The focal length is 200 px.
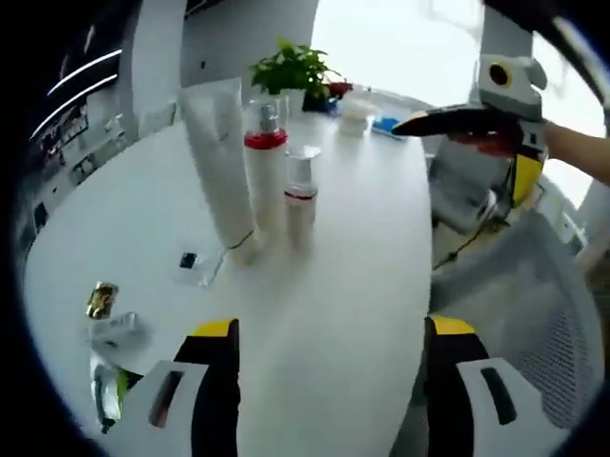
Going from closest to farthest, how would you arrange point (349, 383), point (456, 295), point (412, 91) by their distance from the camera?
point (349, 383)
point (456, 295)
point (412, 91)

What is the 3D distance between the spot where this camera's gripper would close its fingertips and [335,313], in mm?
78

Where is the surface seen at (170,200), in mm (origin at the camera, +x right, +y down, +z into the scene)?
(-286, -63, 291)

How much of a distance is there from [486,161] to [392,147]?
101.1 cm

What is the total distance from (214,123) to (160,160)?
20.15 inches

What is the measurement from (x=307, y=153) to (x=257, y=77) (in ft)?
2.734

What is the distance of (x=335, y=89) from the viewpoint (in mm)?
1050

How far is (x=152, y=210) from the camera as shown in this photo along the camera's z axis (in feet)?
0.870

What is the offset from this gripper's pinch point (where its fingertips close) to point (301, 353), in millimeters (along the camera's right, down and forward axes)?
(-18, 58, 37)

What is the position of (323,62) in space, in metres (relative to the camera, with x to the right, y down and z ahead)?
(-0.005, -0.766, 0.657)

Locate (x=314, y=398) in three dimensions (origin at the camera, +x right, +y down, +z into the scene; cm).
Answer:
(-0.9, 14.1, 13.1)

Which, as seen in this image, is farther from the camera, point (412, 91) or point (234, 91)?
point (412, 91)

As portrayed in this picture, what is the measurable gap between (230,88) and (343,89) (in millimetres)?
1286

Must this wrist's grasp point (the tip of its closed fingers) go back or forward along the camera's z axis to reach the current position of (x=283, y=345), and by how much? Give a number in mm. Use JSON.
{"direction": "forward", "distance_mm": 40}

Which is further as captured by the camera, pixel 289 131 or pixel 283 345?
pixel 289 131

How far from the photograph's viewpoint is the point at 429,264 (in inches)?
10.07

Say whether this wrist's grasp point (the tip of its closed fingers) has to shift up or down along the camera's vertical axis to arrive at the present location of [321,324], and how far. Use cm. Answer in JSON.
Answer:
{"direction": "down", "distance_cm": 3.8}

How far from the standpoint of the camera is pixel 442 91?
1430 millimetres

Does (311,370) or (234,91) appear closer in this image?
(234,91)

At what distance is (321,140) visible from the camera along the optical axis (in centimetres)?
55.5

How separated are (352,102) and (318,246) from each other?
0.557m

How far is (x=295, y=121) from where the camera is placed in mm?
709

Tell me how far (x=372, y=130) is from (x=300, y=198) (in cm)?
69.3

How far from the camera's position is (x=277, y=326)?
178 mm

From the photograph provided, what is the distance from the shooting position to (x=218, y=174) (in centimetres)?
14.0

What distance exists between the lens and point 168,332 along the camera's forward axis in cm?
14.4

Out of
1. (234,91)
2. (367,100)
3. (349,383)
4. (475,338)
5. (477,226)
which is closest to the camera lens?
(475,338)
